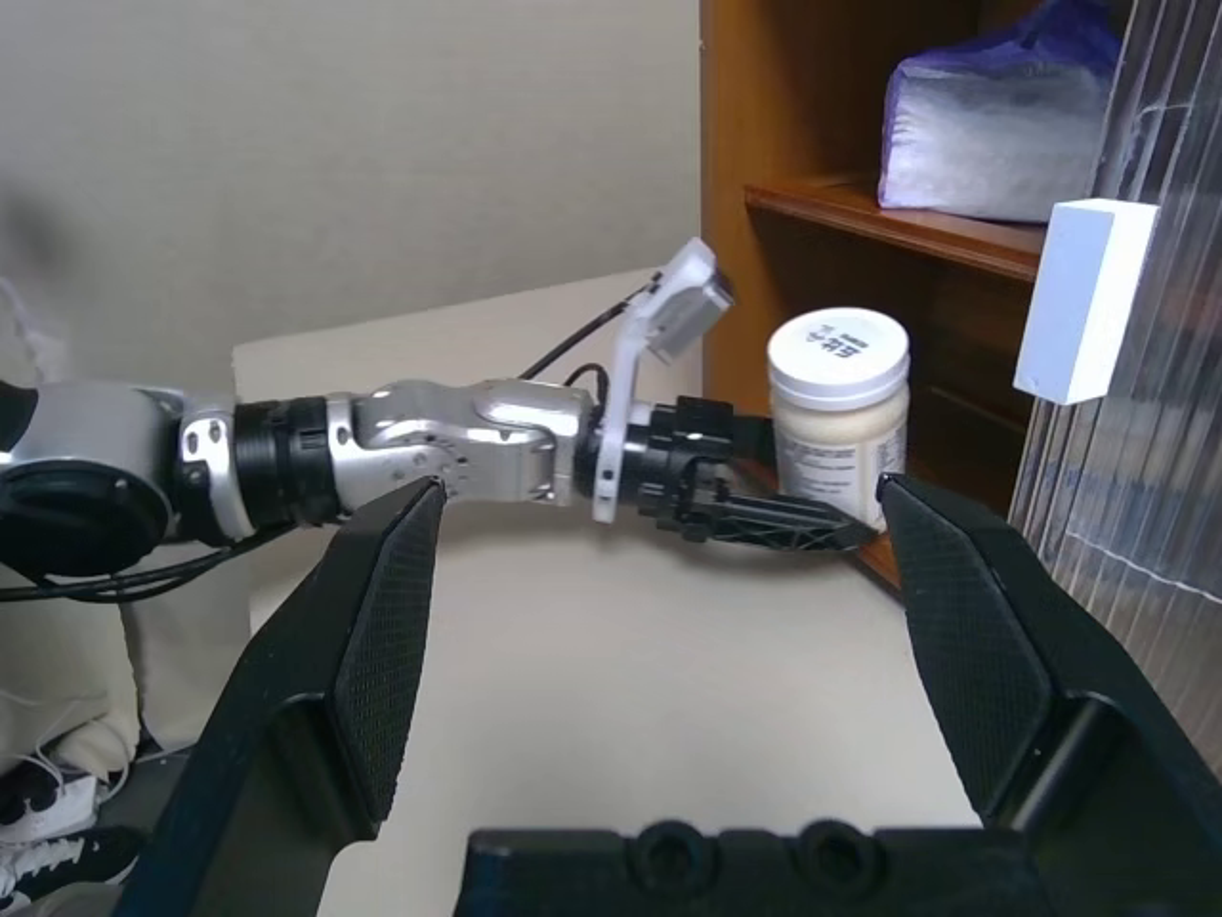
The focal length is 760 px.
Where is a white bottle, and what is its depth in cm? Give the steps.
Location: (837, 362)
Edge pixels: (838, 308), (838, 507)
Size in the image = 507 - 308 = 199 px
Actual size ≈ 8.7 cm
Depth = focal length × actual size / size in the image = 760 × 8.7 / 199 = 33.2 cm
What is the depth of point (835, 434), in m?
0.310
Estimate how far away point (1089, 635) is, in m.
0.072
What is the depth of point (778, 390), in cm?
31.7
